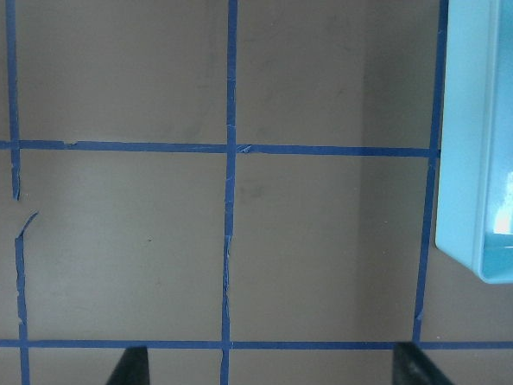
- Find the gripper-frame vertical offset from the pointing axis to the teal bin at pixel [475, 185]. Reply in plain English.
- It's 5.3 cm up.
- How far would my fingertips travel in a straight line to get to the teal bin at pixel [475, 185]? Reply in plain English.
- It's 34.1 cm.
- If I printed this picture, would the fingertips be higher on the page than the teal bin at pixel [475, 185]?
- No.
